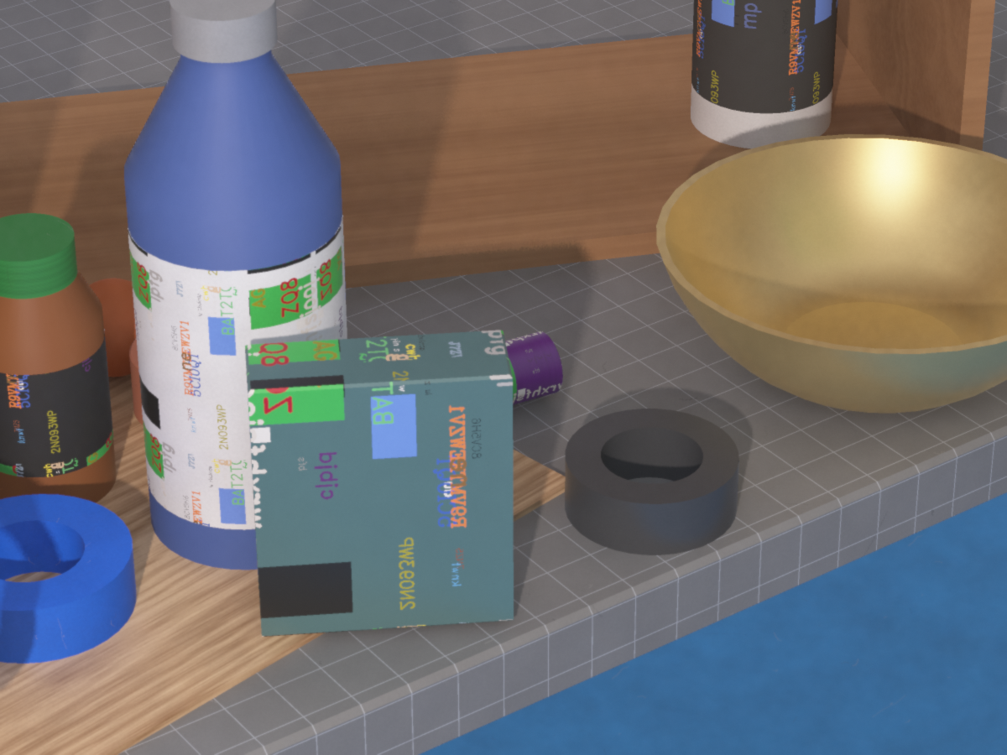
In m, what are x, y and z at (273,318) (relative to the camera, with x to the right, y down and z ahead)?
(-0.067, -0.017, 0.897)

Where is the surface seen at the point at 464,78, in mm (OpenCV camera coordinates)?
(-15, -117, 1211)

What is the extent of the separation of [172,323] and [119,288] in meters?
0.125

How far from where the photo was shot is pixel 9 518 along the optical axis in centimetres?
93.2

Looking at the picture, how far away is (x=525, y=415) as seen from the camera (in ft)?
3.345

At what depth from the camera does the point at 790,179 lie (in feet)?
3.553

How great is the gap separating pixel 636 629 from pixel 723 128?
10.96 inches

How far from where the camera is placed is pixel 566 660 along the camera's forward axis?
0.931 m

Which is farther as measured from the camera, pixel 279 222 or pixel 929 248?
pixel 929 248

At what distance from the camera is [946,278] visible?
1.074 meters

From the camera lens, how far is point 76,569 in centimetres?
91.0

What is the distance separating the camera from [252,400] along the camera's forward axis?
868 mm

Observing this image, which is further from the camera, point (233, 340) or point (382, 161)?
point (382, 161)

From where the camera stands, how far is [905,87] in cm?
116.7

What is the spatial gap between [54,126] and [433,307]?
0.190 m

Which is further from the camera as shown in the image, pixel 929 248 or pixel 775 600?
pixel 775 600

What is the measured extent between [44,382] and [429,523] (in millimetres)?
132

